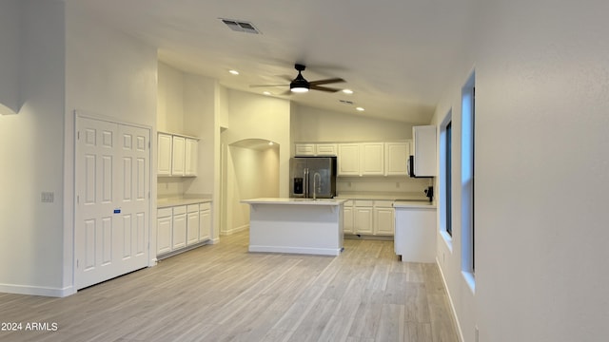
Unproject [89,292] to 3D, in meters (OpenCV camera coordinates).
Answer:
(-2.46, 1.39, 4.68)

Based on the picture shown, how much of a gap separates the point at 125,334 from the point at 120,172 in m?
2.56

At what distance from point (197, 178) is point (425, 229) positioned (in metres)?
4.37

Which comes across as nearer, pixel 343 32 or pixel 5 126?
pixel 343 32

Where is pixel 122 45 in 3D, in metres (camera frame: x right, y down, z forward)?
(-2.44, -1.69, 5.48)

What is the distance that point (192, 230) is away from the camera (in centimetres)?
729

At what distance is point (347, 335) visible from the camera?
3396mm

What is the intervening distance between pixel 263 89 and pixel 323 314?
17.3 ft

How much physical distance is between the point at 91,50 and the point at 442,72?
162 inches

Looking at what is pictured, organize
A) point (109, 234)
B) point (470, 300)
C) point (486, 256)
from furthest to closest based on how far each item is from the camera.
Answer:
point (109, 234) → point (470, 300) → point (486, 256)

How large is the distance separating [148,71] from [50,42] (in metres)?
1.54

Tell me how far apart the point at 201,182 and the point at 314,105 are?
3.05m

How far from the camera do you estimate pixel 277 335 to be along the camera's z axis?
3402mm

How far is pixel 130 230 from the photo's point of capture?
5.61 metres

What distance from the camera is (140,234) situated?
19.0 feet

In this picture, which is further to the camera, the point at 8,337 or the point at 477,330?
the point at 8,337

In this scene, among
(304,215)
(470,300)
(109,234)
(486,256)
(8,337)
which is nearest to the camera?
(486,256)

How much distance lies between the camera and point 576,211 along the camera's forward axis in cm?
105

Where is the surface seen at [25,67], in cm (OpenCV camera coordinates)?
(-318, -117, 465)

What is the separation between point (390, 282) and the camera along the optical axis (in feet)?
16.8

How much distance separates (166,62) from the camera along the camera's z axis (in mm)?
7336

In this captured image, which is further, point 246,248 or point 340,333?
point 246,248

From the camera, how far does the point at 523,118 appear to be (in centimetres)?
154
